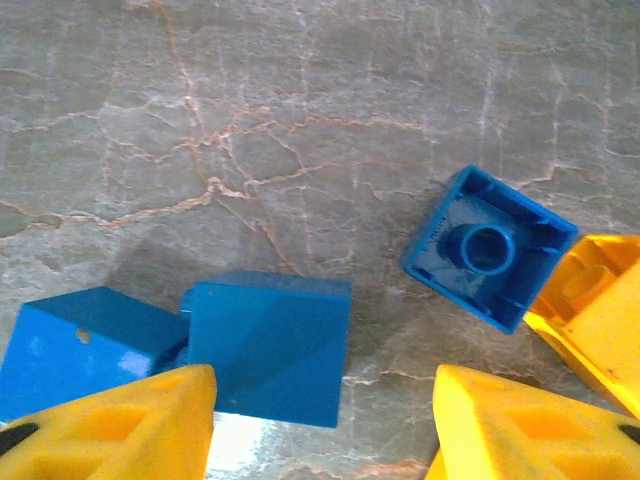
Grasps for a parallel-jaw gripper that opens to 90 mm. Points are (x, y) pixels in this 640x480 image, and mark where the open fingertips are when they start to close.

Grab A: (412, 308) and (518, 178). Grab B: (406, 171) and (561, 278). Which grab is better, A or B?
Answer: A

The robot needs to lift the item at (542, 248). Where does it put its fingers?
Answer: [[417, 320], [524, 172]]

